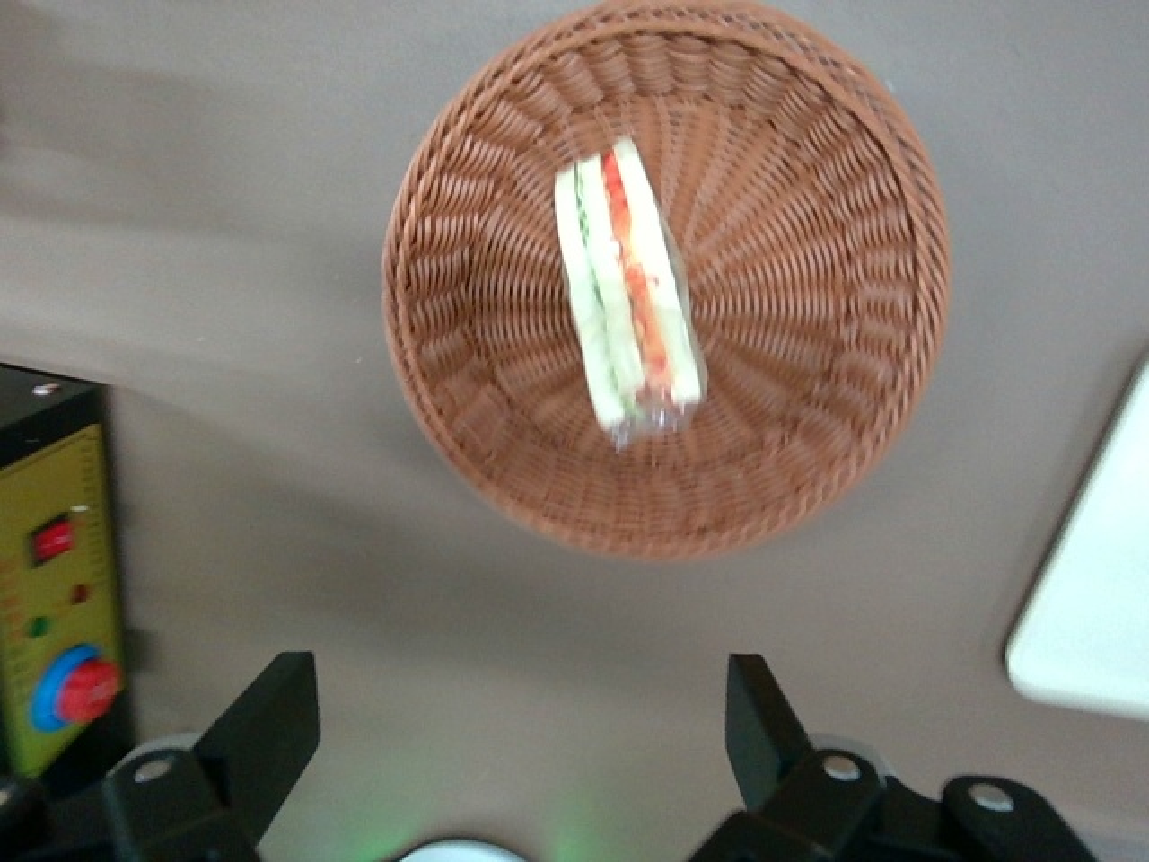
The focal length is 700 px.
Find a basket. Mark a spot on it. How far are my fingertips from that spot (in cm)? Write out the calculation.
Where the fingertips would meet: pixel (527, 663), depth: about 16.3 cm
Basket: pixel (792, 175), depth: about 37.1 cm
Forward = object depth - fingertip depth = 37.1 - 16.3 = 20.8 cm
Right of the fingertips: about 12.6 cm
Down from the fingertips: about -19.4 cm
Distance = sqrt(forward^2 + right^2 + down^2) = sqrt(20.8^2 + 12.6^2 + (-19.4)^2) = 31.1 cm
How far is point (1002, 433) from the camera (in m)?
0.430
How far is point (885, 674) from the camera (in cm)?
50.5
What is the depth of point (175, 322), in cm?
44.3
